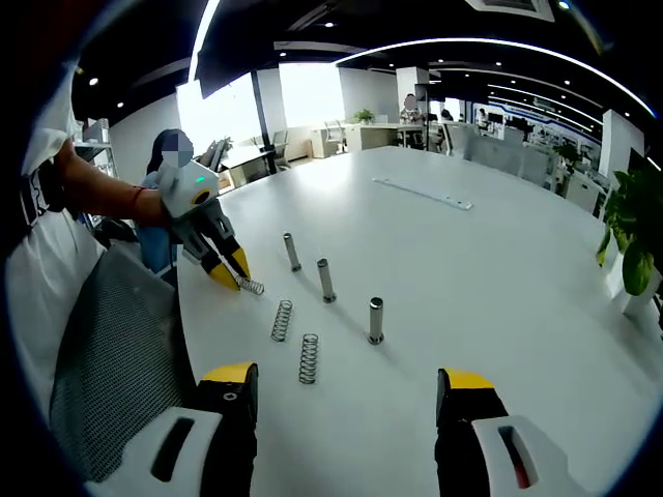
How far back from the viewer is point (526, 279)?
0.249 m

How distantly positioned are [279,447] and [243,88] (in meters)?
4.734

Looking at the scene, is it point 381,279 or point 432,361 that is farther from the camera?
point 381,279

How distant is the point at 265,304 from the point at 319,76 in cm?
542.1

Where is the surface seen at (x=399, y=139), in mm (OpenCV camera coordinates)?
(1168, -2513, 3774)

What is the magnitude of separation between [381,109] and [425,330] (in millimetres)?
6215

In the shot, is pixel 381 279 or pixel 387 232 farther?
pixel 387 232

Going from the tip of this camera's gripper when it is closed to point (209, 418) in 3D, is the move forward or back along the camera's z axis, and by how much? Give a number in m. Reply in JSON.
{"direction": "back", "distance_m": 0.056}

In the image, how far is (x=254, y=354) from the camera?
21.5 centimetres

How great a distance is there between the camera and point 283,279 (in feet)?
1.016

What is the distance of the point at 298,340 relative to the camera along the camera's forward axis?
0.227m

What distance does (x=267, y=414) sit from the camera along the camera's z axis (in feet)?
0.527

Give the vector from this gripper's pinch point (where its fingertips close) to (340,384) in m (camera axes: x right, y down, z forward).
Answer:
(-0.004, 0.049, 0.058)

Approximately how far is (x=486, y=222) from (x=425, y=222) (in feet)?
0.476

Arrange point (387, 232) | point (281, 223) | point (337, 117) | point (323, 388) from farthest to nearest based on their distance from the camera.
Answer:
point (337, 117)
point (281, 223)
point (387, 232)
point (323, 388)

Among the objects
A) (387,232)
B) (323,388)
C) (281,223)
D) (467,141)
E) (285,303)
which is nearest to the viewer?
(323,388)

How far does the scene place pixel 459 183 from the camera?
0.576 m

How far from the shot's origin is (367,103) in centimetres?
445.8

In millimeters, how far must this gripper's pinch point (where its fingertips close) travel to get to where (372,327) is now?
82

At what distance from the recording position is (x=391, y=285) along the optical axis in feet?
0.912

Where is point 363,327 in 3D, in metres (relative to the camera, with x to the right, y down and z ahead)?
(0.024, 0.068, 0.232)

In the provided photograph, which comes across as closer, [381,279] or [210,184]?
[210,184]

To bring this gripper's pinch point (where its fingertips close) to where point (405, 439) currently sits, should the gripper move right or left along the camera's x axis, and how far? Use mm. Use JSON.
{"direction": "right", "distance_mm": 49}

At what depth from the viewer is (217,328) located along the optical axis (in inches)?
9.63

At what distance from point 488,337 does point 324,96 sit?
17.790 ft

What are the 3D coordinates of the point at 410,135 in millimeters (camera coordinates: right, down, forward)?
(1381, -2570, 3651)

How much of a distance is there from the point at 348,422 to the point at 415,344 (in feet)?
0.341
